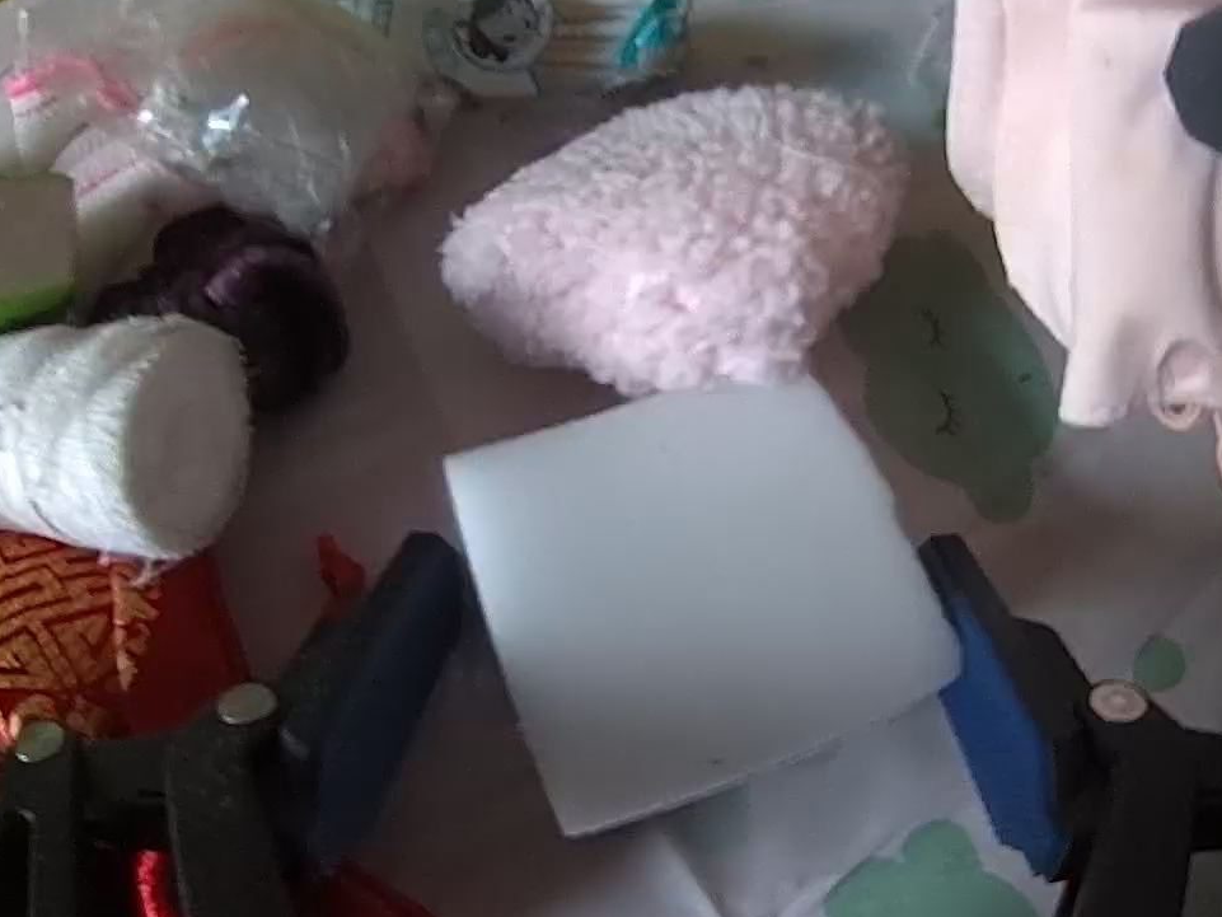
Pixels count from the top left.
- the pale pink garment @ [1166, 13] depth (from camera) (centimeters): 8
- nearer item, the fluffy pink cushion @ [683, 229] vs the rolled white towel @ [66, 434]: rolled white towel
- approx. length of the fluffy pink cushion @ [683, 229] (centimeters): 8
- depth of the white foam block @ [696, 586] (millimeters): 100
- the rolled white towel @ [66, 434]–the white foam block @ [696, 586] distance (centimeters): 9
